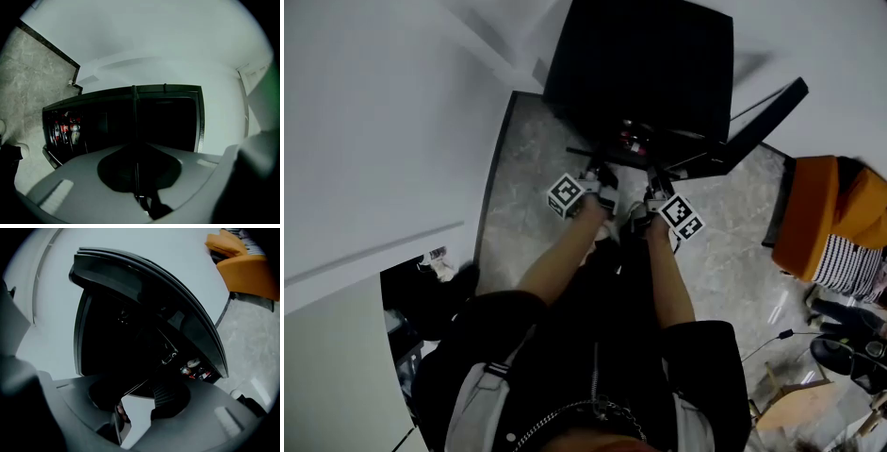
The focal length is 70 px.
[INFO] 3D dist the spot at (x=187, y=373) to the spot at (x=199, y=360): 158 millimetres
[INFO] measured distance the spot at (x=132, y=395) to the spot at (x=85, y=293): 416 millimetres
[INFO] distance camera to the spot at (x=85, y=293): 90 millimetres
[INFO] the spot at (x=187, y=373) camera depth: 465 millimetres
[INFO] the spot at (x=199, y=360) depth (from camera): 447 millimetres
[INFO] the spot at (x=184, y=364) camera depth: 517 millimetres
[INFO] camera range to the spot at (x=85, y=298): 97 millimetres
[INFO] the spot at (x=182, y=366) or the spot at (x=132, y=395) in front: the spot at (x=132, y=395)
